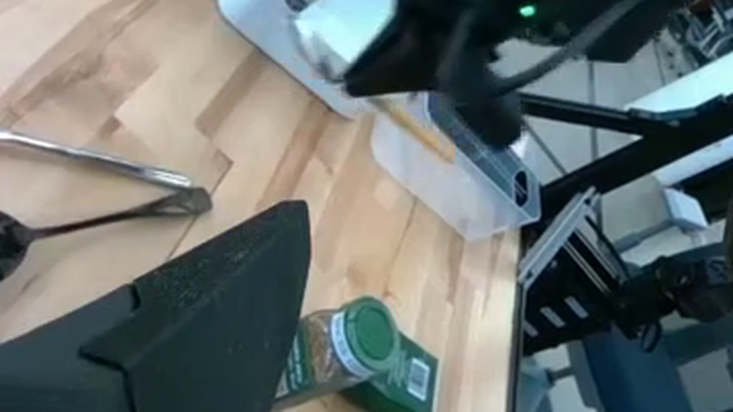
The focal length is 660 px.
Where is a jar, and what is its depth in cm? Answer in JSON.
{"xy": [348, 337], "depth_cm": 37.6}
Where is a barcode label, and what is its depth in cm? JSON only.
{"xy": [417, 382], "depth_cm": 51.5}
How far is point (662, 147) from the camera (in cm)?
78.8
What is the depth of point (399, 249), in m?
0.627
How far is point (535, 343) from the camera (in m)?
0.985
